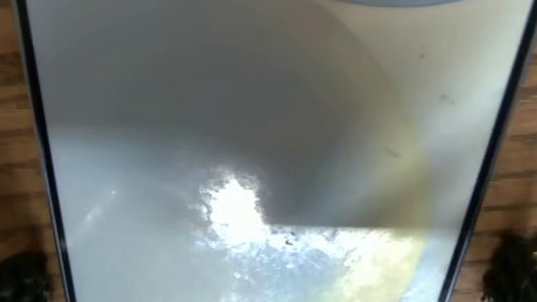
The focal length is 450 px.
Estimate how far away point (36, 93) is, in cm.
7.7
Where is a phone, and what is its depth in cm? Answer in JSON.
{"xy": [277, 14], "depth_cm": 7.0}
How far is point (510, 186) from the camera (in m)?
0.087
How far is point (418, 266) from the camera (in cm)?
9.4
